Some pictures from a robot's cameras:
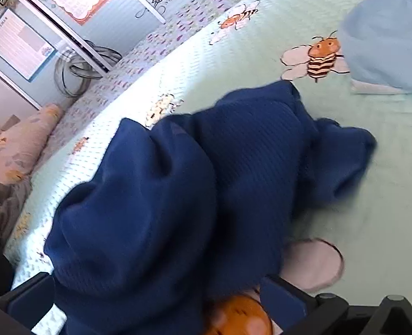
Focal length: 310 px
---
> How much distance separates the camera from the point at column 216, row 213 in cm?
Approx. 21.6 cm
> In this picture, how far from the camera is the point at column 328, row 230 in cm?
Approx. 21.5 cm
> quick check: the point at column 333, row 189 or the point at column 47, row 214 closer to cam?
The point at column 333, row 189
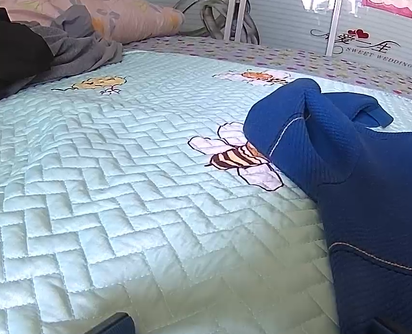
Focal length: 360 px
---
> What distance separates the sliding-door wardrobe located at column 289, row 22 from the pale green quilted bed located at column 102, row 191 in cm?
Approx. 227.7 cm
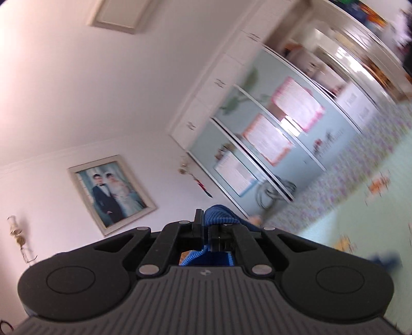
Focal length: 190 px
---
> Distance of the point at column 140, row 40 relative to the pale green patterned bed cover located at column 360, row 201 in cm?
Approx. 210.7 cm
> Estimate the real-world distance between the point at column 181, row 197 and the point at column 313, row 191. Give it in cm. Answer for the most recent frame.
Approx. 165.9 cm
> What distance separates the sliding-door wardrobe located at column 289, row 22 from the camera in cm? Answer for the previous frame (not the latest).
Approx. 219.8 cm
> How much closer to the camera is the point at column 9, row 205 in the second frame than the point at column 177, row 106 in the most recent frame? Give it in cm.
276.8 cm
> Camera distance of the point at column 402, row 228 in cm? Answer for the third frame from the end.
Approx. 17.7 cm
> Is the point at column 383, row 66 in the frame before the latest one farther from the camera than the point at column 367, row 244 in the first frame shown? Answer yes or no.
Yes
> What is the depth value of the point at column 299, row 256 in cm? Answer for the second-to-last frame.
Approx. 18.2 cm
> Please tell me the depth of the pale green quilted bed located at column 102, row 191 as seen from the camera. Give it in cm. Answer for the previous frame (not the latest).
Approx. 22.9 cm
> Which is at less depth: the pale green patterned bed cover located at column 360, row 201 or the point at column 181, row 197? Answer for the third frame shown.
The pale green patterned bed cover located at column 360, row 201
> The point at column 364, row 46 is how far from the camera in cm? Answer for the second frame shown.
Approx. 209.8 cm
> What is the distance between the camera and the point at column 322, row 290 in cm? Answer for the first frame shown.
Approx. 18.8 cm
